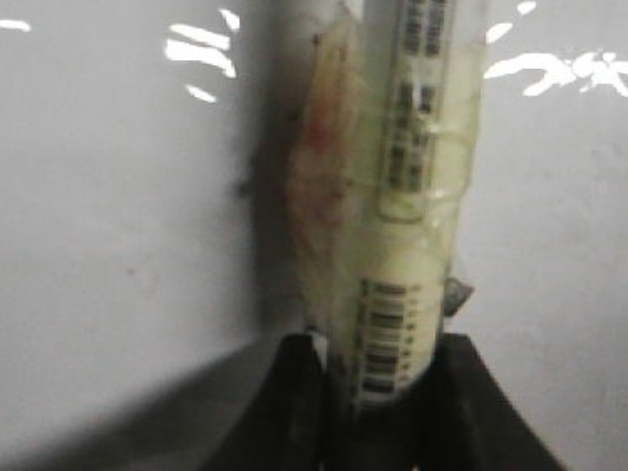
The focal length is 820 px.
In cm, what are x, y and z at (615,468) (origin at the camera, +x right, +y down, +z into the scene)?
(6.5, 5.0, 18.0)

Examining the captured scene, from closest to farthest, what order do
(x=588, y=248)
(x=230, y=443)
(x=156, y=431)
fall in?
1. (x=230, y=443)
2. (x=156, y=431)
3. (x=588, y=248)

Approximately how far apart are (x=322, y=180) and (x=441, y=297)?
0.073ft

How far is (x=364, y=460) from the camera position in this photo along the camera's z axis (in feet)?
0.342

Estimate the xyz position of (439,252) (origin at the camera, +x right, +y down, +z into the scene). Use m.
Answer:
(0.015, 0.002, 0.097)

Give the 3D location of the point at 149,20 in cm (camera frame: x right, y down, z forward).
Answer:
(-2.1, -2.8, 10.7)

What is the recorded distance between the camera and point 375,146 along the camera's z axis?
0.297 feet

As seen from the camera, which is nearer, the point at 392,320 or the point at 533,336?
the point at 392,320

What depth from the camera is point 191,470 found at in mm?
134

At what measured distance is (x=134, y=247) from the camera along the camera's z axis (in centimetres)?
11.8

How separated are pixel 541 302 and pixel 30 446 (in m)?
0.089

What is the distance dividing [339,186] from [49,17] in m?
0.041

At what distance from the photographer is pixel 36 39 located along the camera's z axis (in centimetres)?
10.3

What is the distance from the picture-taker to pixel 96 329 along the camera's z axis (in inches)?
4.74

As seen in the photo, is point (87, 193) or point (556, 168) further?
point (556, 168)

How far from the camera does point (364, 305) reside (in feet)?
0.321

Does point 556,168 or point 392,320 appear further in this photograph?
point 556,168

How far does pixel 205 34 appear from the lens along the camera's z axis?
4.33 inches

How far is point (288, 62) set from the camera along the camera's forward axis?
11.6 centimetres

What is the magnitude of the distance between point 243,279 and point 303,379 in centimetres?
3.1

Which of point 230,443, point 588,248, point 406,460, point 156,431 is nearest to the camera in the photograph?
point 230,443

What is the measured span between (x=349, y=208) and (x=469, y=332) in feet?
0.196
